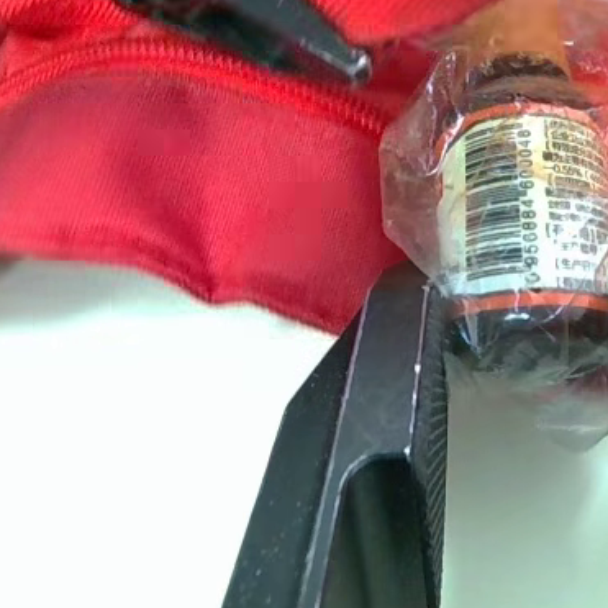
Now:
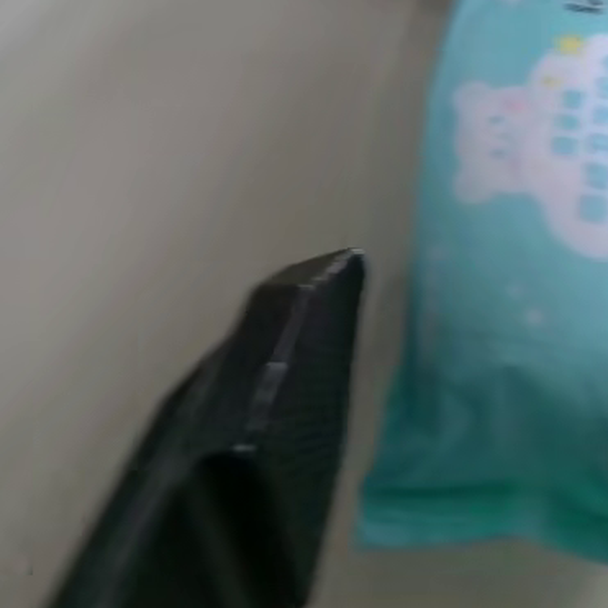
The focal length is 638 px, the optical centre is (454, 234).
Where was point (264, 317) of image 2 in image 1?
on the gripper
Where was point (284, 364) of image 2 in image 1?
on the gripper
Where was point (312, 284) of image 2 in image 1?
on the gripper
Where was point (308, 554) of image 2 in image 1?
on the gripper
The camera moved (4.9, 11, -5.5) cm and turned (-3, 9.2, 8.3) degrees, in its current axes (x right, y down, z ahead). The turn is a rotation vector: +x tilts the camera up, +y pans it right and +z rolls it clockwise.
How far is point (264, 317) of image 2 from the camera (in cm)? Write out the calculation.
In image 1: it moves with the camera, so can't triangulate
Depth by eye ≈ 7.4 cm
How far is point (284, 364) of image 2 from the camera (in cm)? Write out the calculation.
In image 1: it moves with the camera, so can't triangulate
Depth by eye ≈ 6.7 cm
